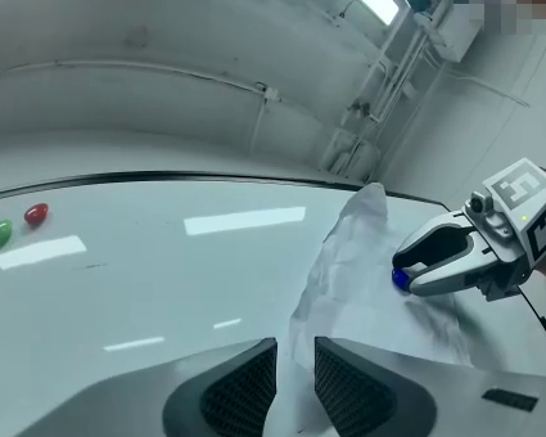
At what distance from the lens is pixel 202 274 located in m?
0.153

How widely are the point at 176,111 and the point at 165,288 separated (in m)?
1.571

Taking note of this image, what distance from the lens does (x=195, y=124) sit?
1.412 m

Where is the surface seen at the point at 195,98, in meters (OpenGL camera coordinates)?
(-0.563, 0.870, -1.283)

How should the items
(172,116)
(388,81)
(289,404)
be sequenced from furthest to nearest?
(388,81) → (172,116) → (289,404)

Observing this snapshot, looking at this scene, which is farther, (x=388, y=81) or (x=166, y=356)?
(x=388, y=81)

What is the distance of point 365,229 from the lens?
0.805 ft

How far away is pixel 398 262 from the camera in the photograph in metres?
0.204

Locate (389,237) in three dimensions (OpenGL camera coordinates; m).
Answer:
(0.171, -0.025, -0.253)

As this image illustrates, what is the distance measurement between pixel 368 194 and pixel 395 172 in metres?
2.446

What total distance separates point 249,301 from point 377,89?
94.16 inches

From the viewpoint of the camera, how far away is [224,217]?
215mm

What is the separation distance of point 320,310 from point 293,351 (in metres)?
0.041

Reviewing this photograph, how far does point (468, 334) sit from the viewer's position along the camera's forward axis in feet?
0.496

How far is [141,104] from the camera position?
1.180 m

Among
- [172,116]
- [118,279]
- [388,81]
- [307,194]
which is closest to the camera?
[118,279]

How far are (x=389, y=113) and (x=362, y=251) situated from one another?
2.423 m

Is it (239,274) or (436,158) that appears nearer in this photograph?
(239,274)

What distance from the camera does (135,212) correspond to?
186 millimetres

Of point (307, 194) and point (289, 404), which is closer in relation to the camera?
point (289, 404)

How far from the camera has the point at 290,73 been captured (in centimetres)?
151.3

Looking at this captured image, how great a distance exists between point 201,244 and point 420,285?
226 millimetres

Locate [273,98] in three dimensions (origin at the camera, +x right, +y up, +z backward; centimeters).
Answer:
(-1.5, 87.4, -132.1)
